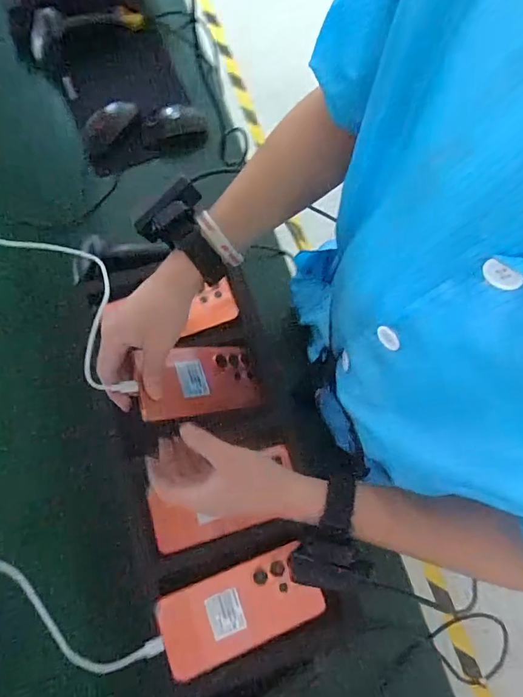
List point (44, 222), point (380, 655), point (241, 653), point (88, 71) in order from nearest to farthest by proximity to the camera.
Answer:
1. point (241, 653)
2. point (380, 655)
3. point (44, 222)
4. point (88, 71)

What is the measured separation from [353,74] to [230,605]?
1.647 feet

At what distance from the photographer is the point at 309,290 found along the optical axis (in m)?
0.571

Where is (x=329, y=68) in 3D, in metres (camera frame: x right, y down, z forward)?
(0.051, -0.210, 0.350)

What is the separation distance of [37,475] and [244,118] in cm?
144.3

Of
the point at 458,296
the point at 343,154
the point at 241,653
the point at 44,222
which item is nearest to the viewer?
the point at 458,296

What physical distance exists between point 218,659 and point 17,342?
41.5cm

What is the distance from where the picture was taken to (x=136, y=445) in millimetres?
570

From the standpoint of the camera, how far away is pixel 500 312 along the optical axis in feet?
0.799

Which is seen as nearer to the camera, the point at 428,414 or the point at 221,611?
the point at 428,414

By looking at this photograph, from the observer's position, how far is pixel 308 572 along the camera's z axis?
397 millimetres

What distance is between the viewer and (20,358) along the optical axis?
0.557m

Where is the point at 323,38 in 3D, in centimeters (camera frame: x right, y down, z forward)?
(4.7, -23.4, 35.1)

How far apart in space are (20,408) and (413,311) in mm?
457

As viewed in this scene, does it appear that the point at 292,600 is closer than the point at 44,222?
Yes

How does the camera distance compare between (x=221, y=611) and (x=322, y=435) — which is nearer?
(x=221, y=611)

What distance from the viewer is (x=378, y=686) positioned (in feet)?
1.777

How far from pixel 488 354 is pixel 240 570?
372 mm

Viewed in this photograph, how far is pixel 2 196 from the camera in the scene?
68.5cm

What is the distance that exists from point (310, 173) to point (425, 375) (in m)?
0.235

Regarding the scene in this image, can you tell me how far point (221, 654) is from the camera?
0.474 metres

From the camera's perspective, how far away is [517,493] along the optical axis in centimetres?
25.7

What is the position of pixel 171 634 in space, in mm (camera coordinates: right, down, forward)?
(-91, 289, 472)
